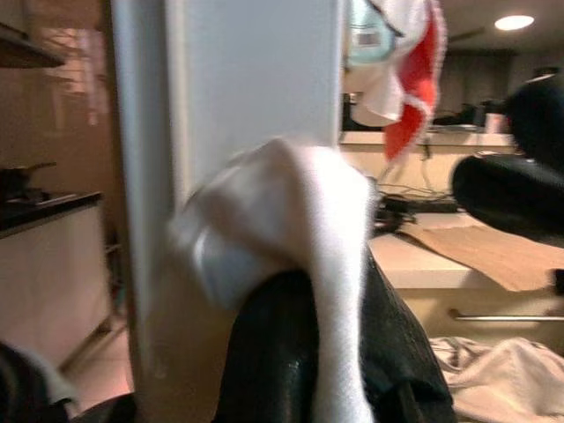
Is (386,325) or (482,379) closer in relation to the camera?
(386,325)

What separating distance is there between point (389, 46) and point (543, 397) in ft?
1.47

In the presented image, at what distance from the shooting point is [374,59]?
0.39 meters

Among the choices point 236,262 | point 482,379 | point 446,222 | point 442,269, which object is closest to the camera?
point 236,262

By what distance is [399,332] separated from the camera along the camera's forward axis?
0.06m

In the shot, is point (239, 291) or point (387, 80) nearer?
point (239, 291)

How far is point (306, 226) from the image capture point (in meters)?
0.07

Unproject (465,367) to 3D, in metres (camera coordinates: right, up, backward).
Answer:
(0.222, -0.191, -0.440)

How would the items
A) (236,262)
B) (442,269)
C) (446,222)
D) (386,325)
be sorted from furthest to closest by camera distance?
(446,222) → (442,269) → (236,262) → (386,325)

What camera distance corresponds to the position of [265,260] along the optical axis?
0.247ft

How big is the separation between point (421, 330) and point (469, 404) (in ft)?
1.46

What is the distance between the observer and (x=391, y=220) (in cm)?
87.2

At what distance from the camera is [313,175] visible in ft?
0.23

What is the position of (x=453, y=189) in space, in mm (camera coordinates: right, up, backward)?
(59, 8, -125)

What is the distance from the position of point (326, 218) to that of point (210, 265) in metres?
0.03

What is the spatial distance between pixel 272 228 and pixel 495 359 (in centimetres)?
50.2

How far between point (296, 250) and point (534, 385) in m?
0.52

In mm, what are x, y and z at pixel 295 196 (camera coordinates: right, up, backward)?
(2, 3, -70)

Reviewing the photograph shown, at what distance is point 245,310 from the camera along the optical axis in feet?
0.23

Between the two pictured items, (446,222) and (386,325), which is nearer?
(386,325)

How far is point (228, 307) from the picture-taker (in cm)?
8.0

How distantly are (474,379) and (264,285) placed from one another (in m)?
0.46

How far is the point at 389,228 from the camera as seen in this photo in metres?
0.85
